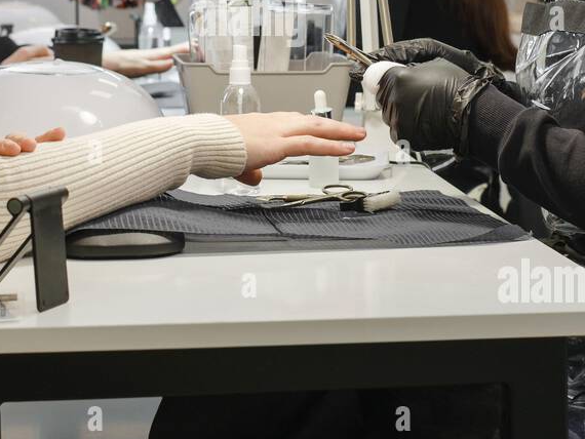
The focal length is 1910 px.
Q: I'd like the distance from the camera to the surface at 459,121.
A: It's roughly 152.3 cm from the lens.
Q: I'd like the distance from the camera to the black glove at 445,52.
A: It's roughly 175.2 cm from the lens.
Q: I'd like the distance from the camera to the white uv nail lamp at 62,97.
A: It's roughly 165.7 cm from the lens.
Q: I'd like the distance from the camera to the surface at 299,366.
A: It's roughly 124.7 cm from the lens.
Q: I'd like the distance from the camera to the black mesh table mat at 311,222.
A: It's roughly 144.9 cm from the lens.
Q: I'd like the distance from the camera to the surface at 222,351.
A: It's roughly 124.5 cm from the lens.
